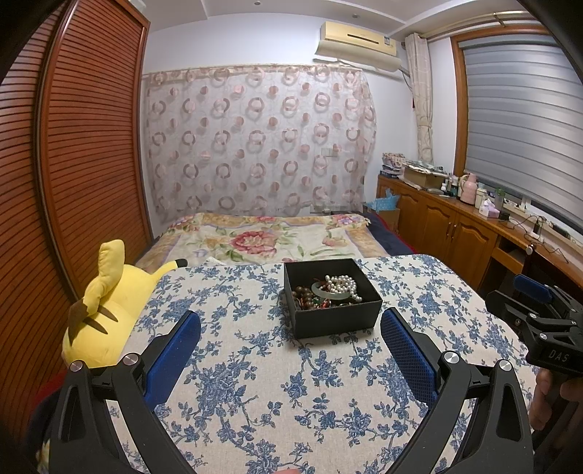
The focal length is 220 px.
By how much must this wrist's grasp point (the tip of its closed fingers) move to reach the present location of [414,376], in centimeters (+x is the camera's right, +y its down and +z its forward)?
(5.0, 1.7, -6.0)

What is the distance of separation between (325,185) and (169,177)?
5.188ft

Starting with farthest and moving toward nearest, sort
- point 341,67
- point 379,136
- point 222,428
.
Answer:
point 379,136 > point 341,67 > point 222,428

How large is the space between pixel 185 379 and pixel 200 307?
0.14 meters

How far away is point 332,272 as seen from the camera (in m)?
0.41

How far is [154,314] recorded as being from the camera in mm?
328

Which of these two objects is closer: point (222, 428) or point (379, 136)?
point (222, 428)

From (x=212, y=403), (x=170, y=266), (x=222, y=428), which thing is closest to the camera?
(x=222, y=428)

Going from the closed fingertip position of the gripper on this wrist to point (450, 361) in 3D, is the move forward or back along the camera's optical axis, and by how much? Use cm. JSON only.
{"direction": "back", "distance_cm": 7.2}

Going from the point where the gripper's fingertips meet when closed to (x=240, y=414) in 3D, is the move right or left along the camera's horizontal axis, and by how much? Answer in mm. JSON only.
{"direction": "left", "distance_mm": 57}

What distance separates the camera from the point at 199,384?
22.7 cm

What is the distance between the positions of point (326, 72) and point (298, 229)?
5.439ft

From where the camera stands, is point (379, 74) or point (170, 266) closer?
point (170, 266)

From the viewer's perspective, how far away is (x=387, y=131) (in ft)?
6.66

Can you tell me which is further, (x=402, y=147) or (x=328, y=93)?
(x=402, y=147)

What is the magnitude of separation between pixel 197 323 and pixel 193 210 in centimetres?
224.1

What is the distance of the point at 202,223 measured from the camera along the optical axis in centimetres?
134.5

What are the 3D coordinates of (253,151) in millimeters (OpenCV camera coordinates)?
(-362, -907, 1961)

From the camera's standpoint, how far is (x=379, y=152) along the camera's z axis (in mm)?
2140

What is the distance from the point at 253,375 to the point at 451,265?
1.62m

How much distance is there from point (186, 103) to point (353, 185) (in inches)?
73.78

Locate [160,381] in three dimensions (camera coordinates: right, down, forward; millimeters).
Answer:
(-49, 50, 63)

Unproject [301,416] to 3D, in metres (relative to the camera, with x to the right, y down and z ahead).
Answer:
(0.012, 0.187, 0.199)

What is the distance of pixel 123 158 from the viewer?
84.2 centimetres

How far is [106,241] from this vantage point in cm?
74.2

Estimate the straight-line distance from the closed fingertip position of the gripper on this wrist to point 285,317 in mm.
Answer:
232

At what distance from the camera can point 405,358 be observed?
0.263ft
